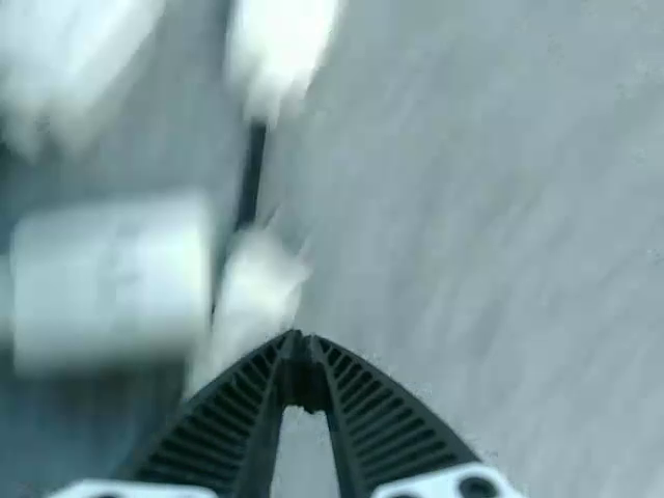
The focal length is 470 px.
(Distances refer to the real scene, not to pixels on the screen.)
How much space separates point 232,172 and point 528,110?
134 millimetres

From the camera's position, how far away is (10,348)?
0.141 meters

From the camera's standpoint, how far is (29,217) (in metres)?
0.154

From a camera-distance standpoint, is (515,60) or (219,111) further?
(515,60)

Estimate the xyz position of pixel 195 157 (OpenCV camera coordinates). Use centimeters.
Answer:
(-5.5, -3.4, 17.2)

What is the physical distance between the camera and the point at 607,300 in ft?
0.625

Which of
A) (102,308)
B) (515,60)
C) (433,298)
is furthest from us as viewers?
(515,60)

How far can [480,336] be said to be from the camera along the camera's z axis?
0.174 m

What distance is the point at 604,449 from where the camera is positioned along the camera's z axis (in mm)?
171

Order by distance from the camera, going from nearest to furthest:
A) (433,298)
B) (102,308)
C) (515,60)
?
(102,308)
(433,298)
(515,60)

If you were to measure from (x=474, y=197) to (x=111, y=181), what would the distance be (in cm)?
13.7

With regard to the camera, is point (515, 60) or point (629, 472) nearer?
point (629, 472)

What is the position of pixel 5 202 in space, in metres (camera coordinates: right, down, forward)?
(-0.112, -0.015, 0.154)

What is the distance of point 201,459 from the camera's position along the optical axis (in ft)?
0.275

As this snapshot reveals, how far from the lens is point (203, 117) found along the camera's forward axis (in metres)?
0.178

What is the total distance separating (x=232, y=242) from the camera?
16.5 cm

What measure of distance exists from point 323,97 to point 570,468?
0.168m

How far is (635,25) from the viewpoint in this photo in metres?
0.243

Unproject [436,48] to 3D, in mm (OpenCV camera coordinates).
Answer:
(41, -91, 211)

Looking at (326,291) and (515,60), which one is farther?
(515,60)

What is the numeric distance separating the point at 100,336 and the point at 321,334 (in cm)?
7.0

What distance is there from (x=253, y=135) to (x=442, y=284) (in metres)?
0.092

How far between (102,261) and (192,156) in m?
0.049
